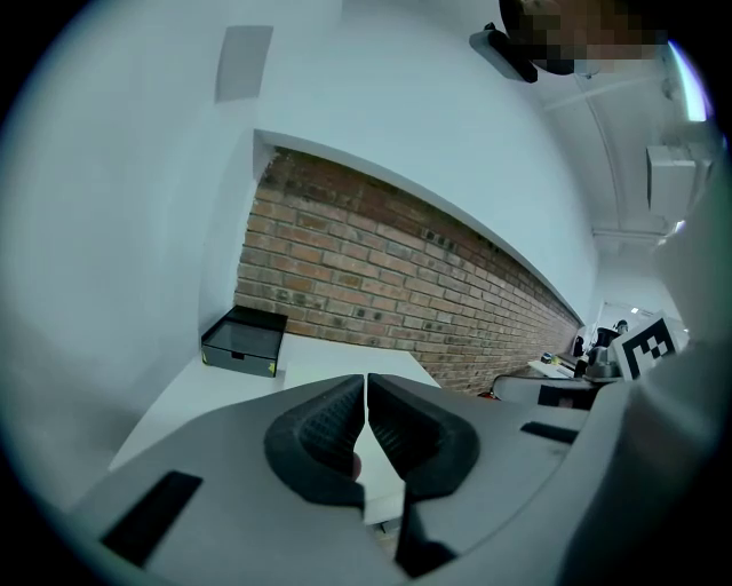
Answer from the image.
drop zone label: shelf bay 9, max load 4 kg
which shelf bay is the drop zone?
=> Shelf bay 9
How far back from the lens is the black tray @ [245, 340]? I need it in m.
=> 0.498
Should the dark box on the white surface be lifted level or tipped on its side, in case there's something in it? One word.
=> Level
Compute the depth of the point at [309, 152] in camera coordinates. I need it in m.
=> 0.579
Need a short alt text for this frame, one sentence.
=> Fisheye view past a black-fingered gripper toward a dark box on a white surface beside a brick wall.
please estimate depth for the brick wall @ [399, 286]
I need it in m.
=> 0.891
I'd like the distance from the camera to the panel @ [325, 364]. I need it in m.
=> 0.649
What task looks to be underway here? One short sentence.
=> It's not certain, but the gripper is pointed towards a white surface with a dark box on it, perhaps to pick or place something.
